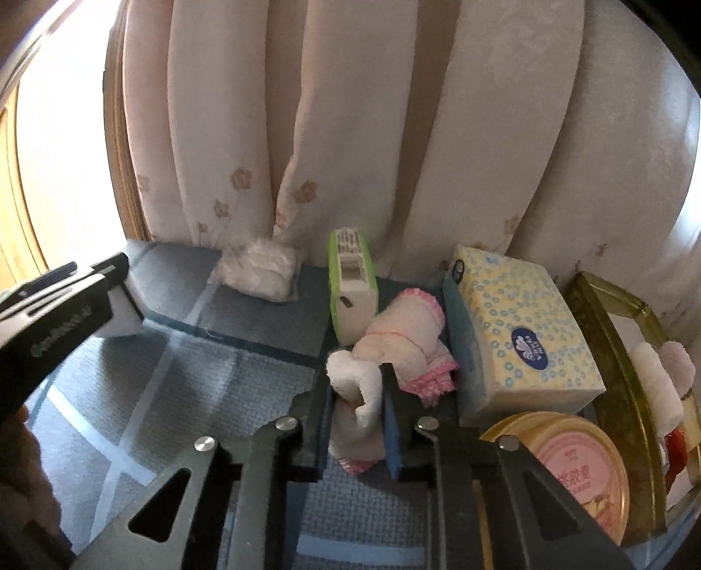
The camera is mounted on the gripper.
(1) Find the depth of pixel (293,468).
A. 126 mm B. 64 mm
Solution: B
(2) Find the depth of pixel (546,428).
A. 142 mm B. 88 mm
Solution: B
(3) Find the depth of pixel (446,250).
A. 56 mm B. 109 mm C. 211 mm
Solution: C
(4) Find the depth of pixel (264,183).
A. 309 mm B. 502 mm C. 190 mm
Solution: C
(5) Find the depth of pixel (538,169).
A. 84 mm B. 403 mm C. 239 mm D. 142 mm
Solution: D
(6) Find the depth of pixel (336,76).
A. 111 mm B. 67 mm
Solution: A
